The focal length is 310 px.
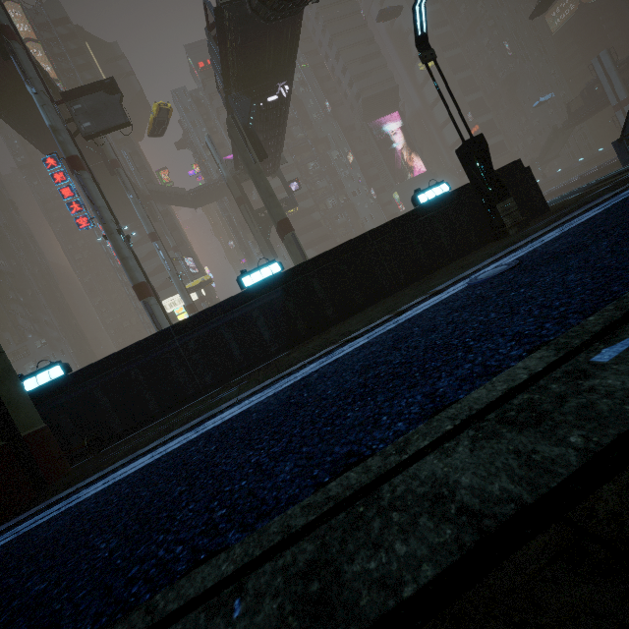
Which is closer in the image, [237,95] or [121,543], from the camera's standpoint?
[121,543]

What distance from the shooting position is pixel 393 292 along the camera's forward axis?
29.8ft

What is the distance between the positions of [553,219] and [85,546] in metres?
10.0

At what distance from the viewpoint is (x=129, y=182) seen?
35750 millimetres

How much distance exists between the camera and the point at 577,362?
154 centimetres

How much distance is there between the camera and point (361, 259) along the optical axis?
8.96 metres

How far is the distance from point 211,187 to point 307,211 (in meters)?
18.1

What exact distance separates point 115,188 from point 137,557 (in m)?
56.2

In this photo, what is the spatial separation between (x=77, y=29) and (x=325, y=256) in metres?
88.8

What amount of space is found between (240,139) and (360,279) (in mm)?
18362

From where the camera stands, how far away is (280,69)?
22891 millimetres

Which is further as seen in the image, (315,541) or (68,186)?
(68,186)

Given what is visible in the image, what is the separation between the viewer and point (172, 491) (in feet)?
8.38

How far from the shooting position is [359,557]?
1077 millimetres

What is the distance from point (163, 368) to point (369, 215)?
65281 millimetres

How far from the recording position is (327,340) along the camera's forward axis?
668 centimetres

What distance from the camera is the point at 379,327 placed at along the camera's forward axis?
510cm

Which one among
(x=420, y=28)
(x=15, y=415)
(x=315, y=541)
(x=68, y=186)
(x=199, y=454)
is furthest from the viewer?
(x=68, y=186)

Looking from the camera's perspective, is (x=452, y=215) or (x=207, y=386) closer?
(x=207, y=386)

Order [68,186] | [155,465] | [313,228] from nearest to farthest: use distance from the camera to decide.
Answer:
[155,465] < [68,186] < [313,228]

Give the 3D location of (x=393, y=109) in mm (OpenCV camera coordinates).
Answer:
(17059, -44184, 67812)

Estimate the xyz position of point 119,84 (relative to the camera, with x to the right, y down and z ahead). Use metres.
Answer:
(-38.67, -45.69, 62.34)

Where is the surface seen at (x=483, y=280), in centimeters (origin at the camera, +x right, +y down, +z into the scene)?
(245, -49, 456)
